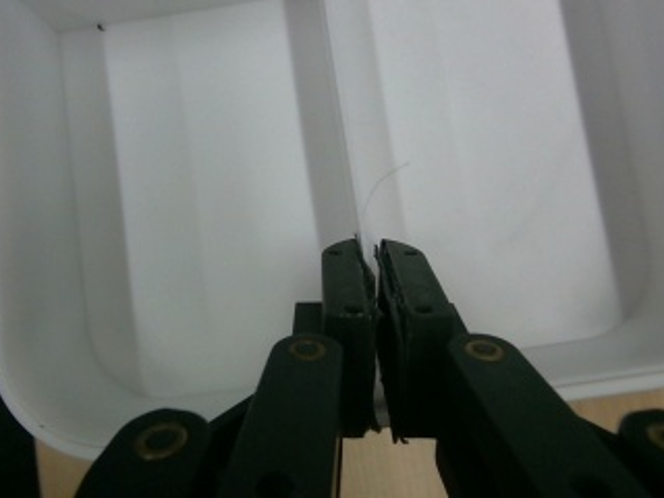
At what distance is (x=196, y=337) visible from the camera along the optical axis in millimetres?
203

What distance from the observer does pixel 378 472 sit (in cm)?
28.8

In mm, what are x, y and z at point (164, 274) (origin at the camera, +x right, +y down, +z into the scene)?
(-76, 12, 206)

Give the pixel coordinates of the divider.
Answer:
(328, 135)

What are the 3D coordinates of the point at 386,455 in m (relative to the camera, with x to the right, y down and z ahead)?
(0.035, 0.133, 0.290)

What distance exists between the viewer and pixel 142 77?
21.3cm

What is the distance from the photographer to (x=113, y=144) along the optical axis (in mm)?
209

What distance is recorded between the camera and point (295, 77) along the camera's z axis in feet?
0.70

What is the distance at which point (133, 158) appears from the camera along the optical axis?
0.21m

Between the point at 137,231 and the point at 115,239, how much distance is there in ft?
0.04

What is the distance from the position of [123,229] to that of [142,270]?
0.83 inches

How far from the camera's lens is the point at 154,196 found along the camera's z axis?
0.21 meters

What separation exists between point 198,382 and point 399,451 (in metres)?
0.15

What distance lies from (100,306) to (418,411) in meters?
0.17

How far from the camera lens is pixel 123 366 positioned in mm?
199
